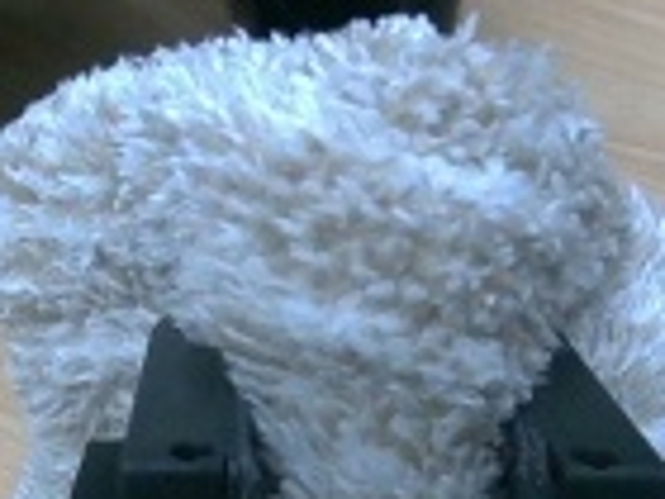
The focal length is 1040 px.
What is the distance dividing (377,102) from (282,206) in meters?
0.02

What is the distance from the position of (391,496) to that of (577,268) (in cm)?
3.2

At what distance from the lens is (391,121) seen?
10.3cm

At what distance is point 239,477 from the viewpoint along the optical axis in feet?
0.27

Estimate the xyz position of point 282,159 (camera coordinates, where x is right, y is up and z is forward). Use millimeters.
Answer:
(-5, 8, 96)

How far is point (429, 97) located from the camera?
4.15 inches

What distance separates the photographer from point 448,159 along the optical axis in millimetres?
100

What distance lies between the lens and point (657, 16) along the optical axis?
0.33m

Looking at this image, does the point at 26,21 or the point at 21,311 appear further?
the point at 26,21

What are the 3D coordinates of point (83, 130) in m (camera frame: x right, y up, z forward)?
(-0.027, 0.013, 0.110)

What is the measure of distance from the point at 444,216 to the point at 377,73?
0.02 metres

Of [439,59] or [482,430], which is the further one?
[439,59]

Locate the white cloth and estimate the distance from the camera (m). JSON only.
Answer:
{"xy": [358, 225], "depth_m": 0.093}

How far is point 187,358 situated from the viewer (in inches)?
3.69

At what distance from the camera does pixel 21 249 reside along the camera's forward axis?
0.11m

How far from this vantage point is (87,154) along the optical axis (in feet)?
0.35

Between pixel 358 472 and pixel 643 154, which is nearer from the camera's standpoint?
pixel 358 472

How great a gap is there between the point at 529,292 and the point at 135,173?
0.133ft
